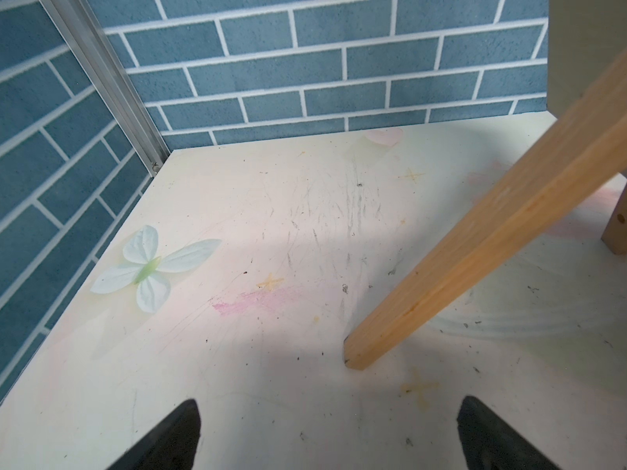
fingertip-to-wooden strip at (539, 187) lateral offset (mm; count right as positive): 61
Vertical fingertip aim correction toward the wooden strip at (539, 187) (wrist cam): up
